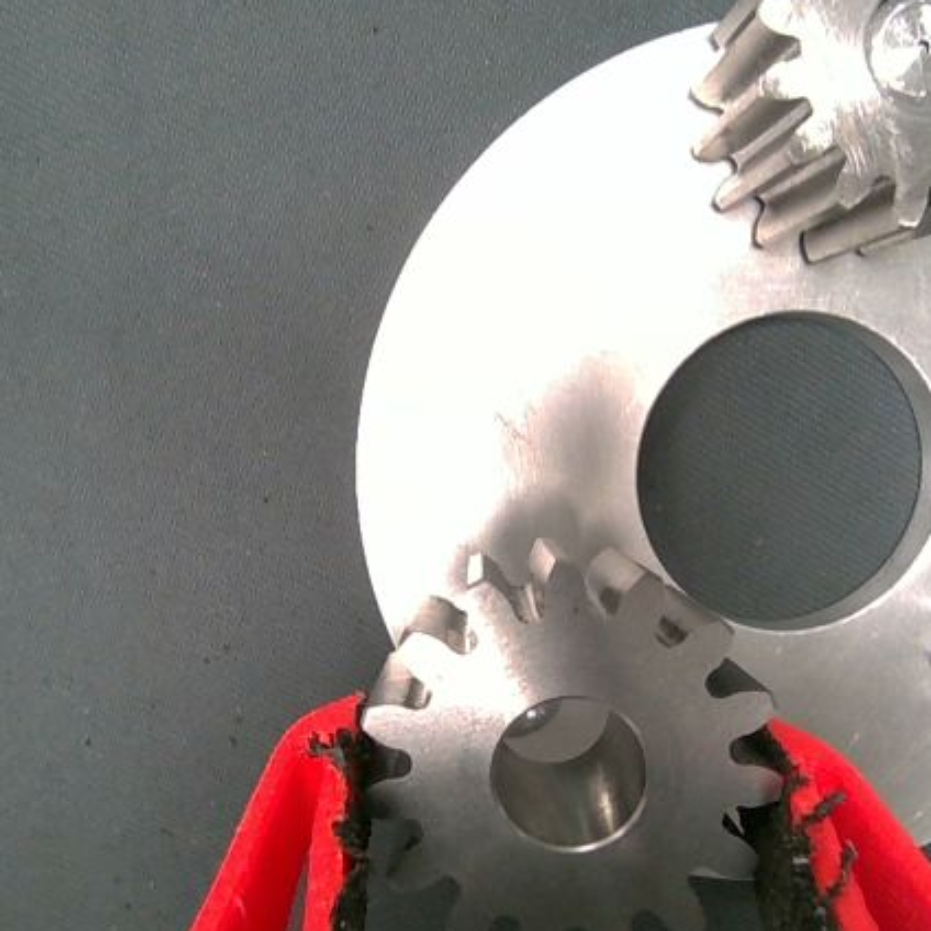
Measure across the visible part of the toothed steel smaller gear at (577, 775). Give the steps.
Actual size ~ 4.0 cm
Opposite edges: (395, 654), (727, 876)
Size in pixels = sqrt((727 - 395)**2 + (876 - 654)**2) = 399 px
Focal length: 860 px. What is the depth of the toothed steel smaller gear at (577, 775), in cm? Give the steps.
Depth = focal length * actual size / size in pixels = 860 * 4.0 / 399 = 8.6 cm
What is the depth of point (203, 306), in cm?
13.6
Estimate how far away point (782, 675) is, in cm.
14.3
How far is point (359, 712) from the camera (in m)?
0.09
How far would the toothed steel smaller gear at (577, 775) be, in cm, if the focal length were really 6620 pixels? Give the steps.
Depth = focal length * actual size / size in pixels = 6620 * 4.0 / 399 = 66.4 cm
